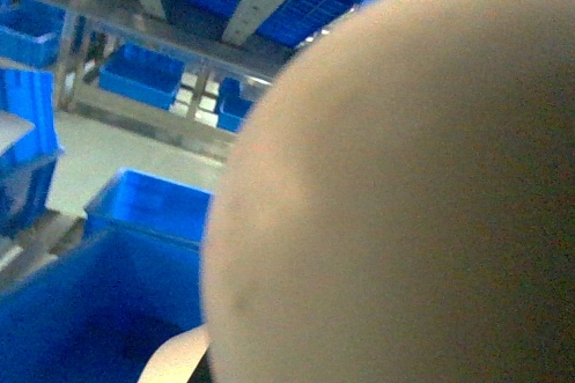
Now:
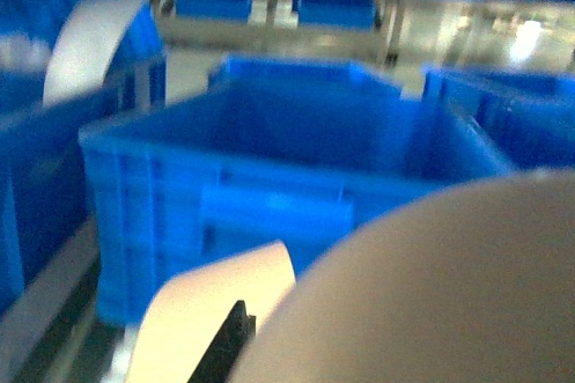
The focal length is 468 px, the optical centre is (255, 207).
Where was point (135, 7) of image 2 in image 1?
[17, 135]
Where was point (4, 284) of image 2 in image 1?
out of view
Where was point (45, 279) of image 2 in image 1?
out of view
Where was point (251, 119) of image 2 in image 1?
[125, 271]
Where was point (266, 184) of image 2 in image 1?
out of view
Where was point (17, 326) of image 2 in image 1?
out of view
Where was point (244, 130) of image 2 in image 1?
[115, 280]
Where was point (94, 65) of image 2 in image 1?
out of view
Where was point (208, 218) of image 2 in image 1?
out of view
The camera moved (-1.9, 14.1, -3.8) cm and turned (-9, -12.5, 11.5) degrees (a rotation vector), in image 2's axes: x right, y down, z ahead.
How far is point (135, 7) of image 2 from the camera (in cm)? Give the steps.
In image 1: (17, 135)
Lens distortion: small
Without the rotation = (17, 135) rotated by (9, 12.5, -11.5) degrees = (113, 104)
Parallax in y = 104 − 7 = 97 px
Pixels from centre = 104 − 207 = -103 px
Depth = (focal length × move down − pixels from centre × move ahead) / parallax = (468 × 14.1 − (-103) × (-3.8)) / 97 = (6598.8 − 391.4) / 97 = 6207.4 / 97 = 64.0 cm
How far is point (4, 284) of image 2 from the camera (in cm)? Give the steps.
In image 1: out of view, so can't triangulate
Estimated depth ≈ 38.6 cm
